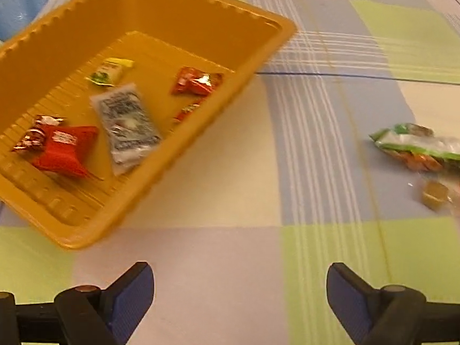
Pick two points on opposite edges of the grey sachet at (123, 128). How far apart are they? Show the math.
True size ≈ 3.7 cm
Endpoints: (107, 134), (150, 120)
Apparent size = sqrt((150 - 107)^2 + (134 - 120)^2) = 45 px
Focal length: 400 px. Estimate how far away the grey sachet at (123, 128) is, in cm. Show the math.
Depth = focal length * true size / apparent size = 400 * 3.7 / 45 = 32.9 cm
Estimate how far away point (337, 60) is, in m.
0.419
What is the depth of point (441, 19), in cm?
51.1
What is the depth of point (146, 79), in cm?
37.7
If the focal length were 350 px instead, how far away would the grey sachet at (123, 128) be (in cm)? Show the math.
Depth = focal length * true size / apparent size = 350 * 3.7 / 45 = 28.8 cm
